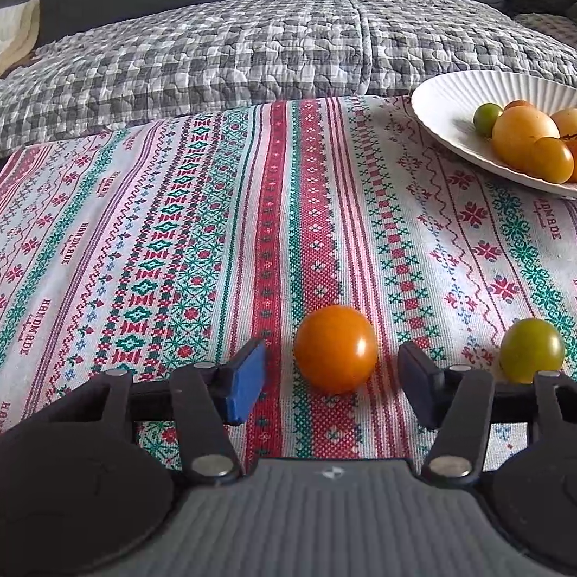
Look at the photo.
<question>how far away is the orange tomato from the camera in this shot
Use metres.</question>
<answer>0.143 m.</answer>
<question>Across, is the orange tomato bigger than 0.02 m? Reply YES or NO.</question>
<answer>YES.</answer>
